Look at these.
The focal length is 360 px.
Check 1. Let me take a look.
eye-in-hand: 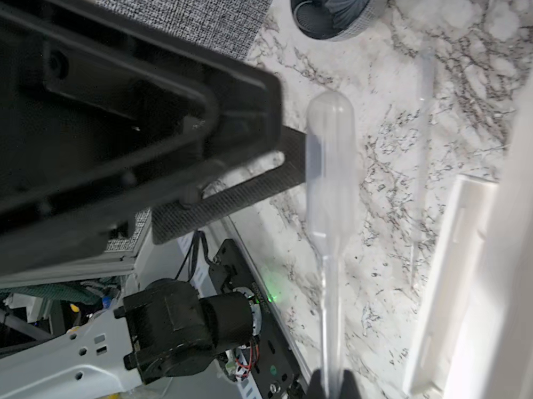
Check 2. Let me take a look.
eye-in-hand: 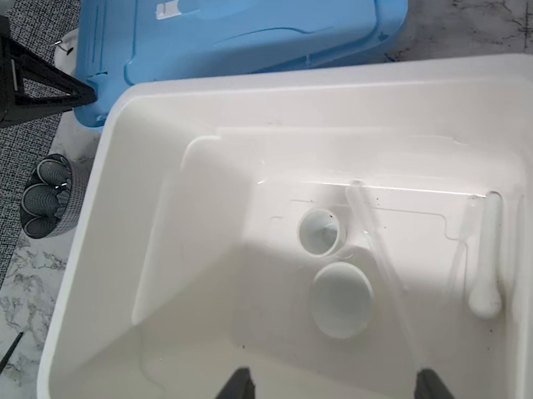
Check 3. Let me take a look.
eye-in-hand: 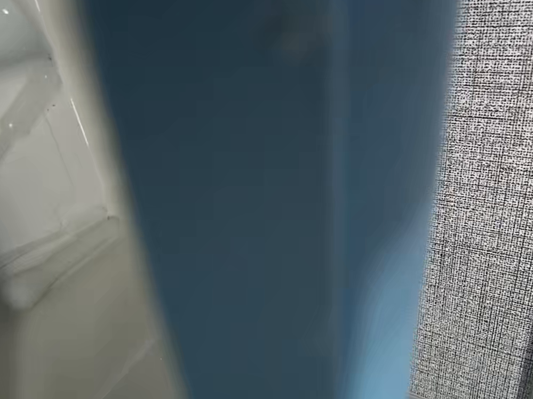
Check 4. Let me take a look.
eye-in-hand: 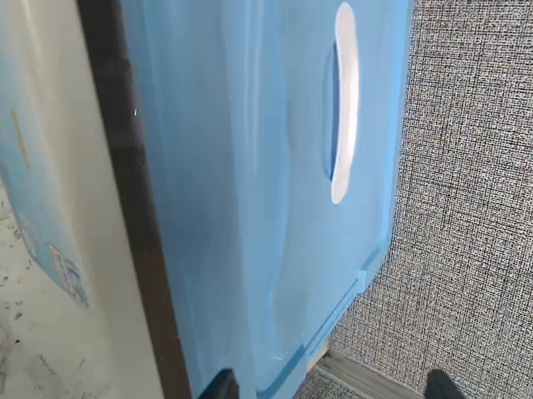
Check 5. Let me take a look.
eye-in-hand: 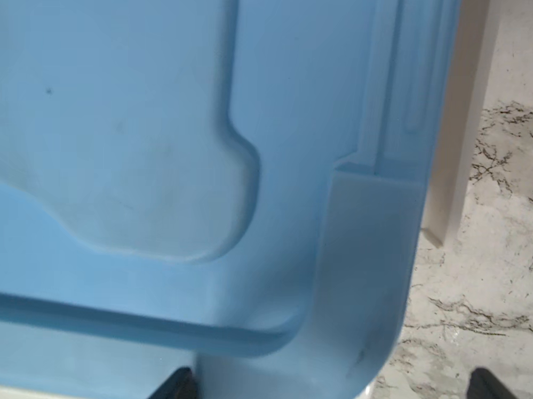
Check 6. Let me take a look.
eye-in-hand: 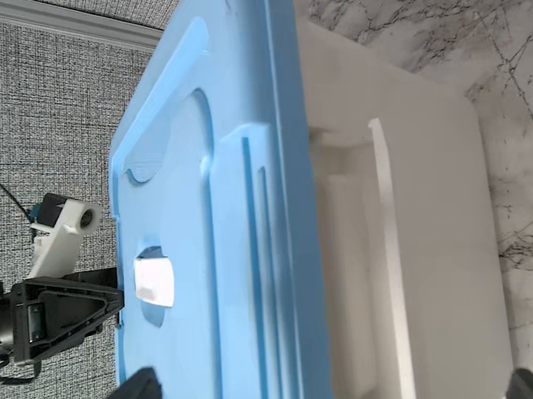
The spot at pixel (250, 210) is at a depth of 4.6 inches.
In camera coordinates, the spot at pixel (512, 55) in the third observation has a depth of 15.9 inches.
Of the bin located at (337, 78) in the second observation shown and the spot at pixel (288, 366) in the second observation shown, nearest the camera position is the bin located at (337, 78) in the second observation shown.
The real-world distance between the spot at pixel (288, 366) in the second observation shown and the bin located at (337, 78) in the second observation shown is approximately 11.2 inches.
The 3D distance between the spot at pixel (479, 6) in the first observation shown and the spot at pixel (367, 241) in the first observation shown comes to 8.6 inches.
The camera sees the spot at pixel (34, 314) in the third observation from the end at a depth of 12.0 inches.
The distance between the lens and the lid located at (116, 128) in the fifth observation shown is 4.0 inches.
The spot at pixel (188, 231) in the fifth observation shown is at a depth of 4.1 inches.
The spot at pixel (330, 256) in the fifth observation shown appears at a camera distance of 3.6 inches.
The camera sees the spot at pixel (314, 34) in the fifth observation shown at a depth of 3.5 inches.
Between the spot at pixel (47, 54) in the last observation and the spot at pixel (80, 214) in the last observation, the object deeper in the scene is the spot at pixel (47, 54) in the last observation.
